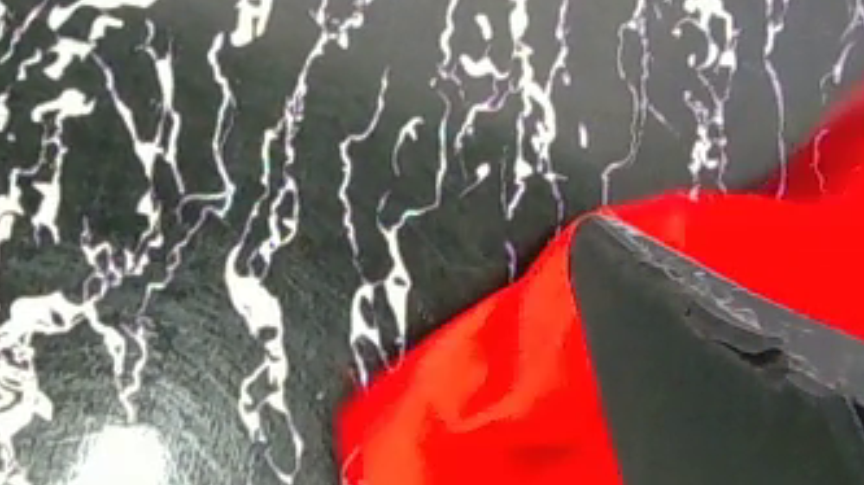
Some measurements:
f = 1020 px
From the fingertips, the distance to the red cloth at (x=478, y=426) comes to 25.8 cm.
